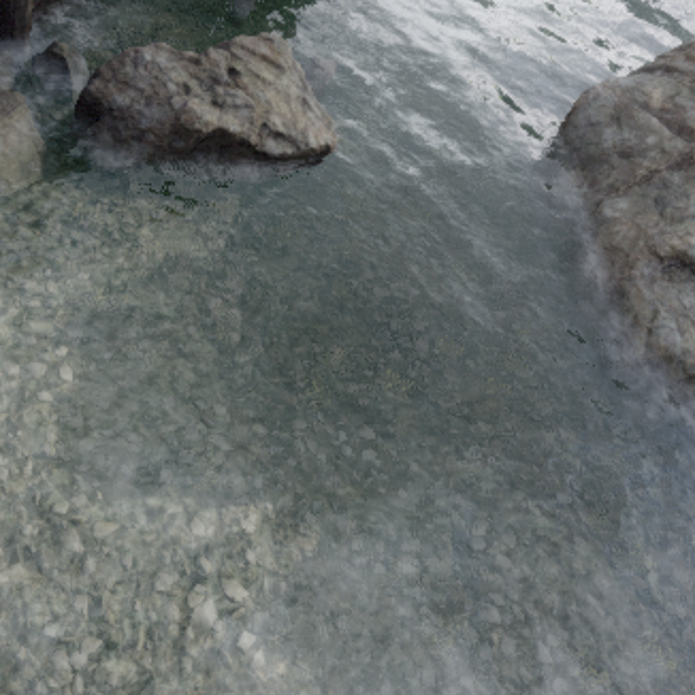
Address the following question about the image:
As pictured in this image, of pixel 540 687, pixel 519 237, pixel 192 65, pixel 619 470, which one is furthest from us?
pixel 519 237

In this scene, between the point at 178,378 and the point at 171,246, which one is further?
the point at 171,246

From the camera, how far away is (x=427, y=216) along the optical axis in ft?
41.3

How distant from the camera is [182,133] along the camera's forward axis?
9.33m

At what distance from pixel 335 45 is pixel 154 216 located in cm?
788

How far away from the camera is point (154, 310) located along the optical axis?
8.66 metres

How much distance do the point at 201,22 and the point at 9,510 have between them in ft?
35.2

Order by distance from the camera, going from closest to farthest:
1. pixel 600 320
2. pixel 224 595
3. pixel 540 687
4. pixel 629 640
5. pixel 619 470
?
pixel 224 595
pixel 540 687
pixel 629 640
pixel 619 470
pixel 600 320

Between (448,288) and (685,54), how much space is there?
8.26m

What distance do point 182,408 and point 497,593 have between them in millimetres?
4190

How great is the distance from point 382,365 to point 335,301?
1207mm

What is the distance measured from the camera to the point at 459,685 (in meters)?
7.50

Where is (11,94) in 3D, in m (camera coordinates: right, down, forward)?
(-4.70, -3.54, 8.71)

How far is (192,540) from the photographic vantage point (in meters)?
7.14

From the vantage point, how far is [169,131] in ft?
30.4

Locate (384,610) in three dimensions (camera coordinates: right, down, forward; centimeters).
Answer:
(33, 279, 767)

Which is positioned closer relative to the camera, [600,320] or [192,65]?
[192,65]

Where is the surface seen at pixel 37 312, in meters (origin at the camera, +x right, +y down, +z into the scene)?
(-3.80, -0.43, 7.81)

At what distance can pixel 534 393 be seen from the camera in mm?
10850

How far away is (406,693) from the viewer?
23.7 feet

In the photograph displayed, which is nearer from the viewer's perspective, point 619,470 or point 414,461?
point 414,461

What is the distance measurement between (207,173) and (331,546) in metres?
5.85

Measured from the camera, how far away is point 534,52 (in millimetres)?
19534
